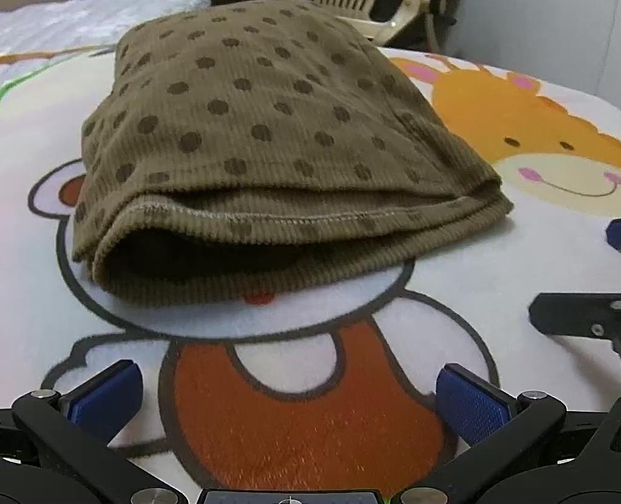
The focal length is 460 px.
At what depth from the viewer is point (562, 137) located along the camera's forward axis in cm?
37.5

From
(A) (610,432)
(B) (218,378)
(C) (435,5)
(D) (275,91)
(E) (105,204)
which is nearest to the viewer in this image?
(A) (610,432)

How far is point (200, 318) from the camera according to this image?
0.179 metres

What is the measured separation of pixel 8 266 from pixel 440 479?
0.691 feet

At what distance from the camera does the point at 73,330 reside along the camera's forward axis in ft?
0.542

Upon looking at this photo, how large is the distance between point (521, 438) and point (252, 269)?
0.142 meters

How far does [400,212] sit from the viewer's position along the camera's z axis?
0.224m

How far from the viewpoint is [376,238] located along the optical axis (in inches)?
8.64

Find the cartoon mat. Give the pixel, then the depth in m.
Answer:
(0, 293), 0.174 m

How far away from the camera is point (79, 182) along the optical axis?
0.251 meters

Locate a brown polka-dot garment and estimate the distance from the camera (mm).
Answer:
[275,146], 199 mm

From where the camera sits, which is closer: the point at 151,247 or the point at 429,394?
the point at 429,394

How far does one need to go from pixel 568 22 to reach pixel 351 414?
1.182 m

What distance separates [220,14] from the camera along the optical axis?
260 mm

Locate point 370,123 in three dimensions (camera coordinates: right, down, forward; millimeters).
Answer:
(32, -69, 237)

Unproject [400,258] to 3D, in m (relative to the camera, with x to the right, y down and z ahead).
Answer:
(0.042, 0.003, 0.215)

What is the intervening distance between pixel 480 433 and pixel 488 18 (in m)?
1.541

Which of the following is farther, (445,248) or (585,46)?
(585,46)

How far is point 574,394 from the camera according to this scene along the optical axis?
0.527ft
